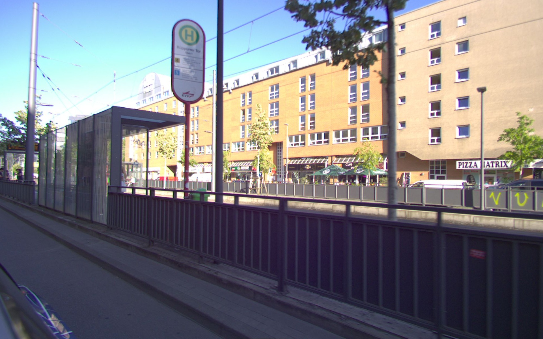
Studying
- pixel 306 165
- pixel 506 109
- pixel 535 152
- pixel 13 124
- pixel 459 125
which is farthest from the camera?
pixel 306 165

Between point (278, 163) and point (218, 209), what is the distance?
107 ft

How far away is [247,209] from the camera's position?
13744 mm

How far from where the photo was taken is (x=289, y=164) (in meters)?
41.7

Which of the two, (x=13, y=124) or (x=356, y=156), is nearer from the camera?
(x=13, y=124)

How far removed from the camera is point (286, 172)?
4350 centimetres

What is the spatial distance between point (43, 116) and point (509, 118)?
36.4m

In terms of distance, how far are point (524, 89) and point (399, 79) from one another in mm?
30952

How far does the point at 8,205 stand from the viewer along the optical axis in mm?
13344

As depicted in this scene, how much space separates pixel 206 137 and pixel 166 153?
30652 mm

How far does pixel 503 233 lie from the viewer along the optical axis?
7.87 m

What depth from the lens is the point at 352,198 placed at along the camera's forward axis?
14429 mm

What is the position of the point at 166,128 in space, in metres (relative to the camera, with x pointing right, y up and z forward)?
(-2.97, 1.15, 8.31)

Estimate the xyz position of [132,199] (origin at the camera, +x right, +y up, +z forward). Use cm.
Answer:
(-246, -55, 516)

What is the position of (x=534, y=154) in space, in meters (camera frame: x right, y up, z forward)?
(18.00, 0.90, 18.97)

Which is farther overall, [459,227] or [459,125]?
[459,125]

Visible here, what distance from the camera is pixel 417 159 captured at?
103 ft

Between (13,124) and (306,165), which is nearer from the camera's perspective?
(13,124)

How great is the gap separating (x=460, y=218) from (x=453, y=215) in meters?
0.22

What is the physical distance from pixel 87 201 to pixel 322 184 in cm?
3440

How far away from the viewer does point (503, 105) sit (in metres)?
25.6

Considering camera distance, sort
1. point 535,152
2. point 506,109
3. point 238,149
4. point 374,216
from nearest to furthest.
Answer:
1. point 374,216
2. point 535,152
3. point 506,109
4. point 238,149

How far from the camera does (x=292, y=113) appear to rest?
139 ft
